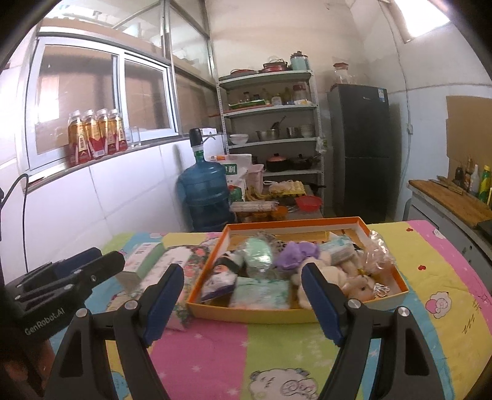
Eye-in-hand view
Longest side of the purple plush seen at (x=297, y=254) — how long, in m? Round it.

About 0.06 meters.

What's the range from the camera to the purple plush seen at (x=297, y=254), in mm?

About 224 millimeters.

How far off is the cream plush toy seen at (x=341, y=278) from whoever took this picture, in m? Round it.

About 0.19 meters.

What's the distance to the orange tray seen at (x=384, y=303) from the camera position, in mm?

About 168 millimeters.

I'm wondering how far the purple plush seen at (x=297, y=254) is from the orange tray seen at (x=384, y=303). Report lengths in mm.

About 139 millimeters.

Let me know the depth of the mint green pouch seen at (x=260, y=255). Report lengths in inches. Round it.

About 10 inches.

